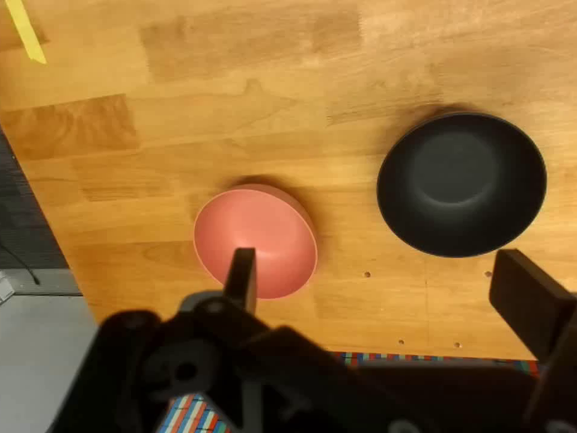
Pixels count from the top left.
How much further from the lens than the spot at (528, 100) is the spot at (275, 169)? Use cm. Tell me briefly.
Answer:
Around 11.5 cm, I think.
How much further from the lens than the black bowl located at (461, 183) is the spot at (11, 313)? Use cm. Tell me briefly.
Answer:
Around 149.5 cm, I think.
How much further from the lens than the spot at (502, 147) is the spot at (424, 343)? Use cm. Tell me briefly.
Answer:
Around 16.7 cm, I think.
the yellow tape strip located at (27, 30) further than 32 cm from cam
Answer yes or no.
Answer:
yes
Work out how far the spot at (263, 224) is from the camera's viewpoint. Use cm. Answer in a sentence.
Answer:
The depth is 63.0 cm.
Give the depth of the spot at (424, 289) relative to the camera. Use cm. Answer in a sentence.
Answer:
That's 62.1 cm.
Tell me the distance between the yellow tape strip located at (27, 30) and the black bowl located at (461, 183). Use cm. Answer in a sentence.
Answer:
My estimate is 59.1 cm.
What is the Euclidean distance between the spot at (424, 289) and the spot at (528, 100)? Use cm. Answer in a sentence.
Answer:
It's about 27.9 cm.
